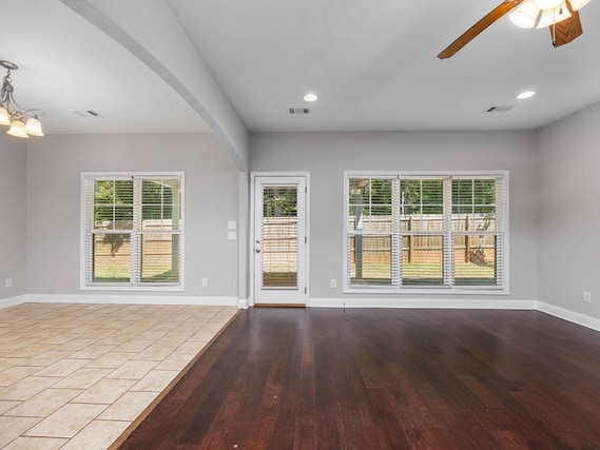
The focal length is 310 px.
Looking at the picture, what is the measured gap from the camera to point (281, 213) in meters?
4.93

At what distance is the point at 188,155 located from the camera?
5.02m

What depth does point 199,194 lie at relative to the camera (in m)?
5.00

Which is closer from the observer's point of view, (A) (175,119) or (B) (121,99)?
(B) (121,99)

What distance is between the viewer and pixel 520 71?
3012 millimetres

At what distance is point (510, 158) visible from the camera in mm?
4740

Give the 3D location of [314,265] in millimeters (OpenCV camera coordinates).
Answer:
(235, 628, 4841)

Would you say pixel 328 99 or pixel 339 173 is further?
pixel 339 173

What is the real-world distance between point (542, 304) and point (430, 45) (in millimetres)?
4160

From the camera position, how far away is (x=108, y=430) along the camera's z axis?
73.5 inches

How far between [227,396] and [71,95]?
12.2 ft

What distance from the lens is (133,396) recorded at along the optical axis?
2238 mm

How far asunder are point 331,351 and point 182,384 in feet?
4.55

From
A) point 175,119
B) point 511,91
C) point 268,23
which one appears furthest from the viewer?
point 175,119

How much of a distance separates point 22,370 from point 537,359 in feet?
15.0

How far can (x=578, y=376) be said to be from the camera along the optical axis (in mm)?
2528

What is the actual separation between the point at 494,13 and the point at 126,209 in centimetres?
530

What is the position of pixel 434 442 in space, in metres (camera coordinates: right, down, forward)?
(0.77, 1.24, 1.75)

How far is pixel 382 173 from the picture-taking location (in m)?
4.86

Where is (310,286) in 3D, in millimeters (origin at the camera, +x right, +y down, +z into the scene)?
(169, 960, 4854)

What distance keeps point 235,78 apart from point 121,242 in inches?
136

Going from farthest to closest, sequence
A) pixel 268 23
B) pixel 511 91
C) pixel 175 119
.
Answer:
pixel 175 119, pixel 511 91, pixel 268 23
